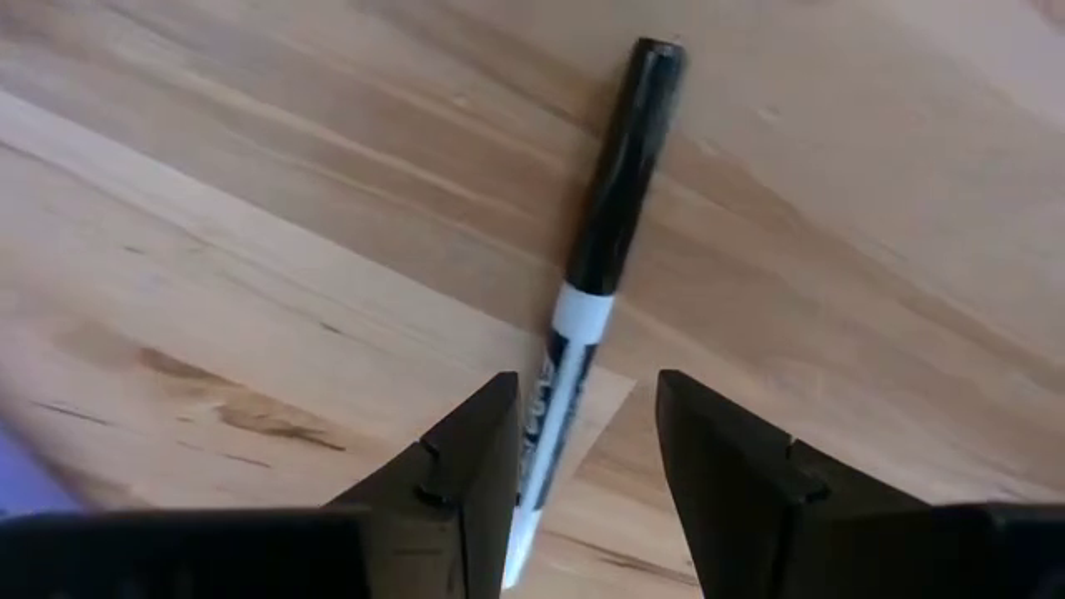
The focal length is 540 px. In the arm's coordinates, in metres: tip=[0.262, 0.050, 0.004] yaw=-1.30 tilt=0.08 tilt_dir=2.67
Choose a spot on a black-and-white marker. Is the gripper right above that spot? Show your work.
Black-and-white marker: at (594, 250)
Spot straight below the gripper: (592, 360)
Gap right in the image ≈ 0.000 m
Gap up in the image ≈ 0.026 m
Image right, in the arm's axes = (cos(yaw), sin(yaw)) = (cos(-1.30), sin(-1.30)) = (0.267, -0.964)
Image up, in the arm's axes = (-sin(yaw), cos(yaw)) = (0.964, 0.267)
Move = gap right × image right + gap up × image up = 0.000 × (0.267, -0.964) + 0.026 × (0.964, 0.267) = (0.025, 0.007) m
Goal = tip + move = (0.262, 0.050) + (0.025, 0.007) = (0.287, 0.057) m
Distance to move = √(0.025² + 0.007²) = 0.026 m
Lined up (within 0.02 m)? 0.026 ≥ 0.02, so no
